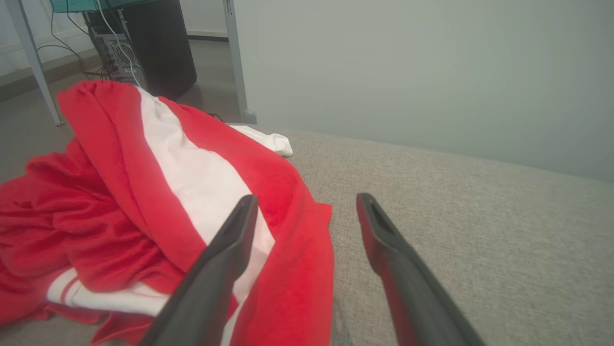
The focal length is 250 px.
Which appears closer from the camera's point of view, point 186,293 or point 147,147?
point 186,293

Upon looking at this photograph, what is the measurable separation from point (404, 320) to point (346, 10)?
0.562 meters

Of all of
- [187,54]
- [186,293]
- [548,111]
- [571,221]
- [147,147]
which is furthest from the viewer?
[187,54]

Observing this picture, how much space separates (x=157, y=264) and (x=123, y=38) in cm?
120.9

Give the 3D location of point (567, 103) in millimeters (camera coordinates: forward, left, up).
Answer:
(456, -508, 137)

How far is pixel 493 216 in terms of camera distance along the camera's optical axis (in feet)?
0.690

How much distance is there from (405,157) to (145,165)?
0.263 metres

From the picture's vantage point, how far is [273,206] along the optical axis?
0.146 meters

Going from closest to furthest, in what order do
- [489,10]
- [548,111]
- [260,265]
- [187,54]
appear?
[260,265] < [489,10] < [548,111] < [187,54]

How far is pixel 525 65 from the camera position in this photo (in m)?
0.447

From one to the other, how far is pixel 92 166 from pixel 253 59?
0.541m

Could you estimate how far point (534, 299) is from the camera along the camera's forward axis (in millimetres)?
149

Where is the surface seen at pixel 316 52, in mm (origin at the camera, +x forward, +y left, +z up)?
(558, -20, 265)

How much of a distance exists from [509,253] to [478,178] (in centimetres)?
10.4

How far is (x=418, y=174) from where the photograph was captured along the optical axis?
0.266 metres

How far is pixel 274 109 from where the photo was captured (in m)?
0.678

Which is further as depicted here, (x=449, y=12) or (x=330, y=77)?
(x=330, y=77)

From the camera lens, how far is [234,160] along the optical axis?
16.3 centimetres

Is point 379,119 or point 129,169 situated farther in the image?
point 379,119

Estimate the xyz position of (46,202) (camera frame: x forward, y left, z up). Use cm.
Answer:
(13.7, 15.0, -1.7)

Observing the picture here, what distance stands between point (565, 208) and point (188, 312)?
1.054 ft

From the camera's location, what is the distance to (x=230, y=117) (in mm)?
1348

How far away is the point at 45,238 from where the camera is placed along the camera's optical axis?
13.8 cm
